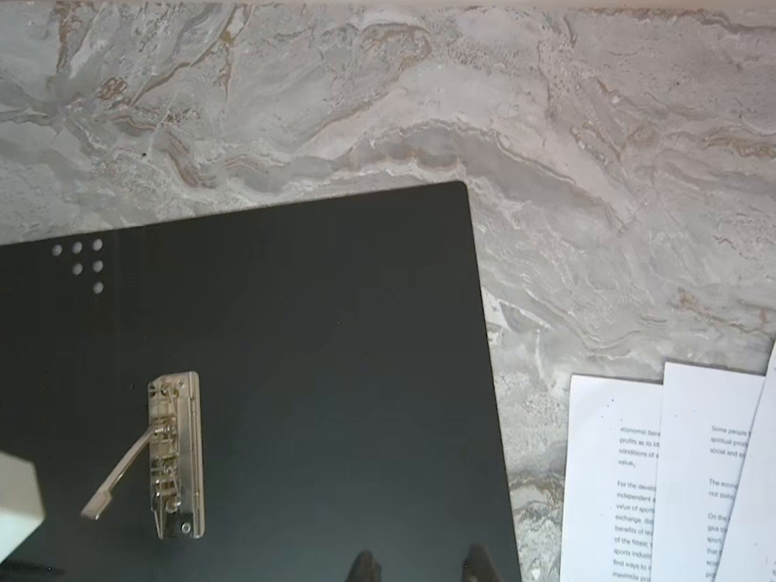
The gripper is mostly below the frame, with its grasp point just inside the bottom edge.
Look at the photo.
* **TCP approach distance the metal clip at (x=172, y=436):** 177 mm
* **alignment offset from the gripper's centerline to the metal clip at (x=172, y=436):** 159 mm left / 115 mm down
